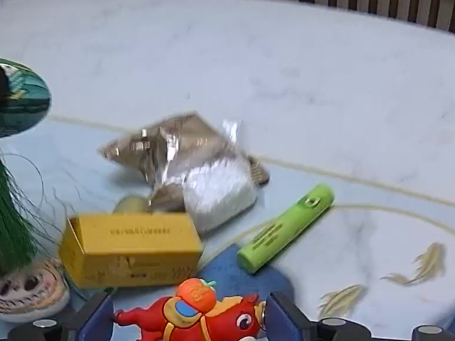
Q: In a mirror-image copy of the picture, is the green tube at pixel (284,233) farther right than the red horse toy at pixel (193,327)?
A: No
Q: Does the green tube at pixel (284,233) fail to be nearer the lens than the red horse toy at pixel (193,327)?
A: Yes
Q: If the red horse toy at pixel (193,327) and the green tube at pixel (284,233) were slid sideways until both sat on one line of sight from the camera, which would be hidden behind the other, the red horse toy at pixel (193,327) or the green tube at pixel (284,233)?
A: The green tube
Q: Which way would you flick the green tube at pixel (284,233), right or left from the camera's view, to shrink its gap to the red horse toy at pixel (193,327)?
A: Left
